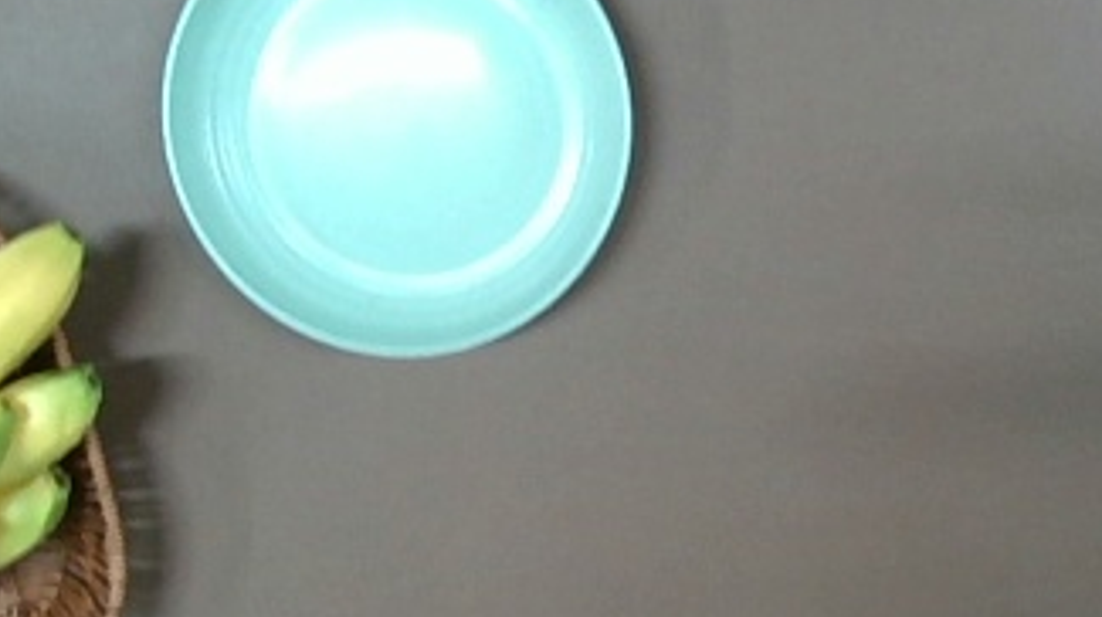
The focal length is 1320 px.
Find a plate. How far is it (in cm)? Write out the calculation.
Position in the image: (395, 69)
Endpoints: (164, 116), (628, 116)
Size in the image = 628 − 164 = 464 px
True size ≈ 19.7 cm
Distance from the camera = focal length × true size ÷ size in the image = 1320 × 19.7 ÷ 464 = 56.0 cm
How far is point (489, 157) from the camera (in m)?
0.572
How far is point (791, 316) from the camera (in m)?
0.591
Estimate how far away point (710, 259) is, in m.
0.586
